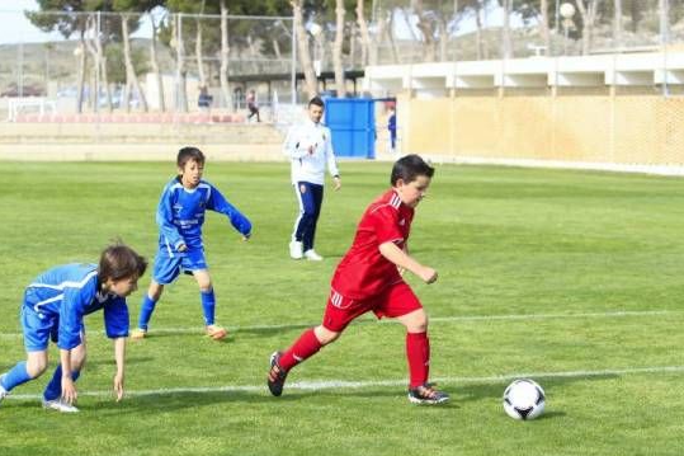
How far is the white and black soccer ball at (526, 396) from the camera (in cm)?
901.6
